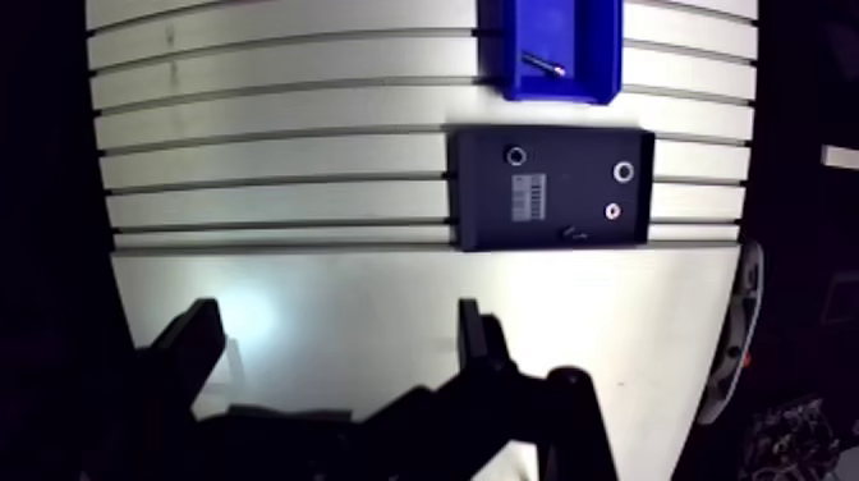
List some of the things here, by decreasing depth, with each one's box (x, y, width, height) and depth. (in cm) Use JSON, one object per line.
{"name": "metal ring", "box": [614, 161, 21, 23], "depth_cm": 49.9}
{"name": "metal ring", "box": [505, 146, 23, 20], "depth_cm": 49.1}
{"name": "black screw", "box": [522, 52, 44, 25], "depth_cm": 45.8}
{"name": "blue plastic bin", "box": [505, 0, 118, 105], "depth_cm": 44.6}

